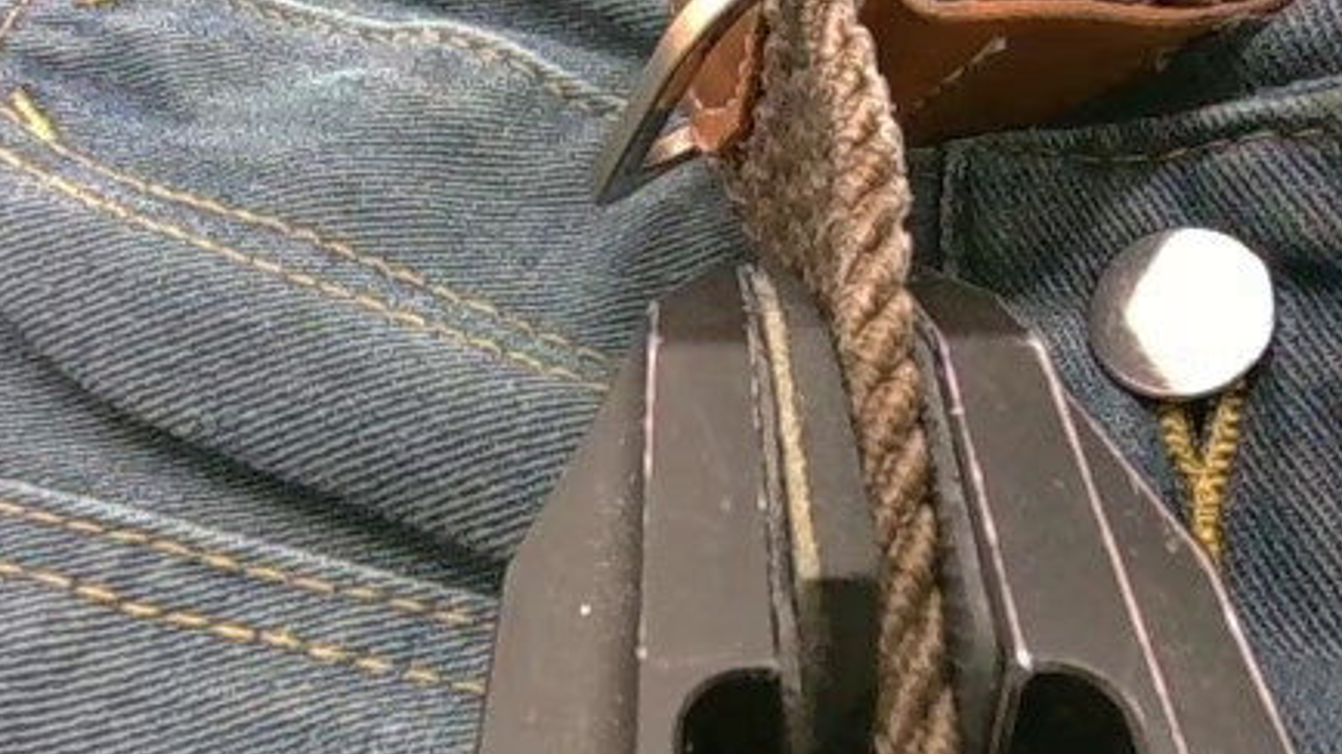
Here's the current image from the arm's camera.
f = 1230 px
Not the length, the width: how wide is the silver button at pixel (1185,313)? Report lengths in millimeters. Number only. 15
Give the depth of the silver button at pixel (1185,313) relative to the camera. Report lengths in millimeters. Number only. 103
